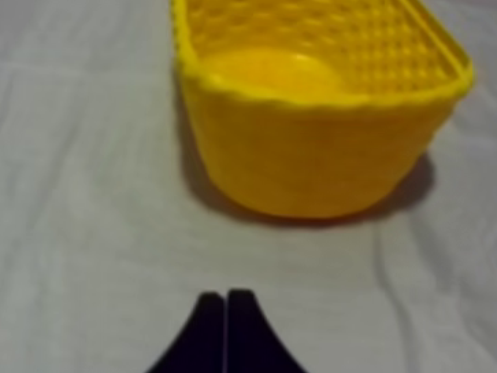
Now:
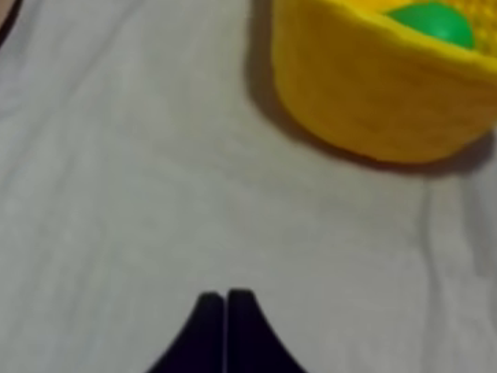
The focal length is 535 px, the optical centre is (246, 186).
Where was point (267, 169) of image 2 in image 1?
[220, 252]
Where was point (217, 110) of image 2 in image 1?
[163, 212]
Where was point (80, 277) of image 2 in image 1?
out of view
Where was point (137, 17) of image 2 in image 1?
[76, 146]
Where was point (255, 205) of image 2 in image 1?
[215, 286]
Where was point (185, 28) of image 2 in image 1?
[121, 145]
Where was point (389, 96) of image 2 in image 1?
[306, 156]
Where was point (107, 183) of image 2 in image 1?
[79, 297]
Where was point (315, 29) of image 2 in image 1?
[222, 115]
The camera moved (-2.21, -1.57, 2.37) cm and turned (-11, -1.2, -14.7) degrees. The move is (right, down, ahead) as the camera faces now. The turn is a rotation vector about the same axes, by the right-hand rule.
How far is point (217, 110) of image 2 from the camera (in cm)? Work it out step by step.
In image 1: (163, 212)
Lens distortion: small
Without the rotation = (163, 212) rotated by (11, 1.2, 14.7) degrees = (183, 89)
Shift in x = 183 - 217 = -34 px
Pixels from centre = 183 - 246 = -63 px
Depth = (focal length · move right - pixels from centre · move ahead) / shift = (535 · (-2.21) - (-63) · 2.37) / (-34) = (-1182.35 - (-149.31)) / (-34) = -1033.04 / (-34) = 30.4 cm
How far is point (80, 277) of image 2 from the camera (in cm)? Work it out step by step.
In image 1: out of view, so can't triangulate
Depth ≈ 23.5 cm
